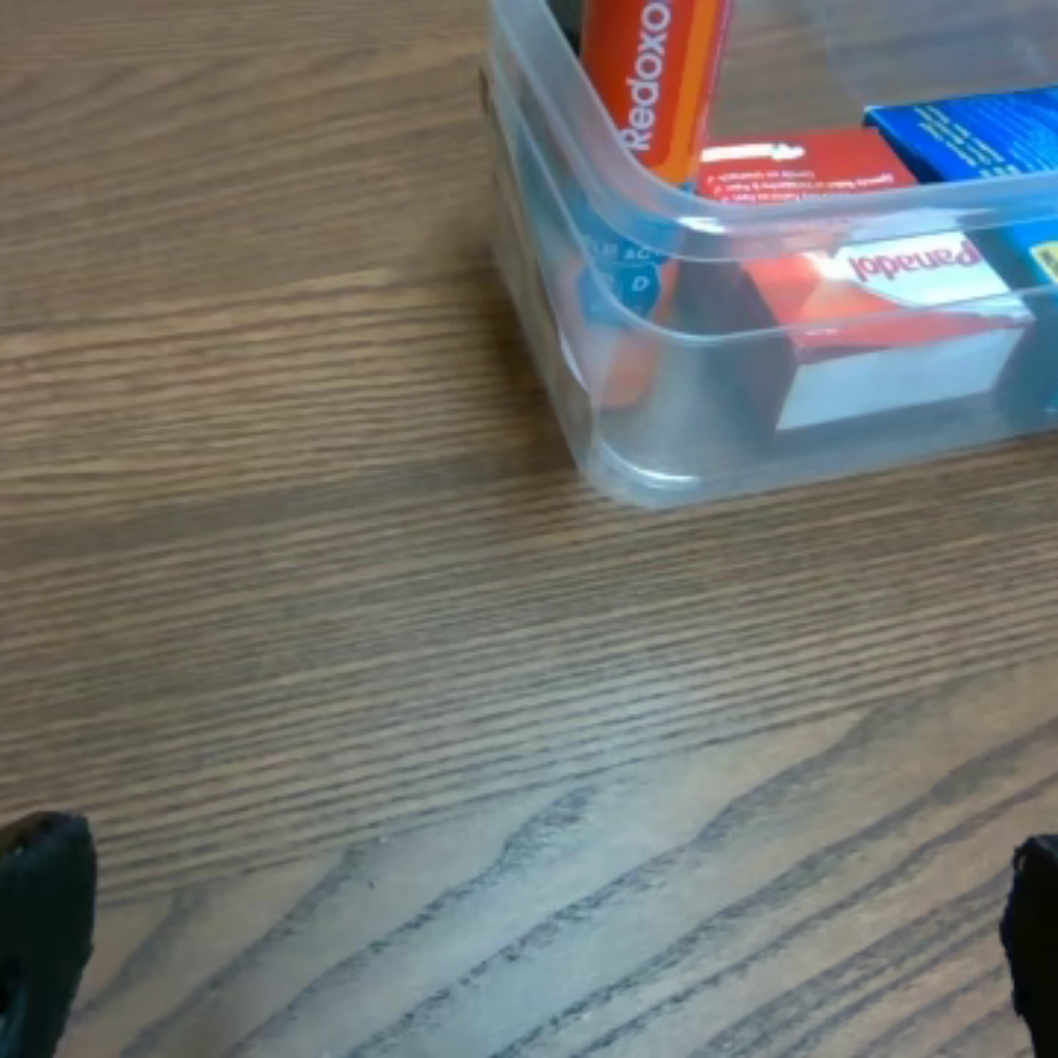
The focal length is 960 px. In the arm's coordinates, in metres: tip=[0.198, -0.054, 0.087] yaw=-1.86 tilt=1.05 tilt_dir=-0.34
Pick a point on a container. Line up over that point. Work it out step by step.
Container: pixel (827, 57)
Going straight down, the gripper lands at: (488, 1009)
Offset right in the image ~ 0.118 m
Offset up in the image ~ 0.340 m
Image right, in the arm's axes = (cos(yaw), sin(yaw)) = (cos(-1.86), sin(-1.86)) = (-0.285, -0.958)
Image up, in the arm's axes = (-sin(yaw), cos(yaw)) = (0.958, -0.285)
Move = offset right * image right + offset up * image up = 0.118 * (-0.285, -0.958) + 0.340 * (0.958, -0.285) = (0.292, -0.210) m
Goal = tip + move = (0.198, -0.054) + (0.292, -0.210) = (0.490, -0.264) m
Length of the move = sqrt(0.292**2 + (-0.210)**2) = 0.360 m
Lined up already (within 0.02 m)? 0.360 >= 0.02, so no
